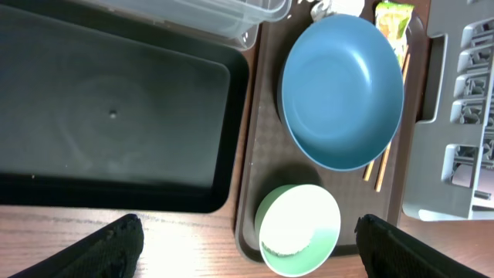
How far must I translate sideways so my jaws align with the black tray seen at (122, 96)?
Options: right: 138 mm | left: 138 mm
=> left: 138 mm
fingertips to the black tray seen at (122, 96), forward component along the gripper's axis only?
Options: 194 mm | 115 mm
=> 194 mm
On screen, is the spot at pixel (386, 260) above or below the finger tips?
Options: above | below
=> below
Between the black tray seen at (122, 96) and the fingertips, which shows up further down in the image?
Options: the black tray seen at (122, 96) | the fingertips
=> the fingertips
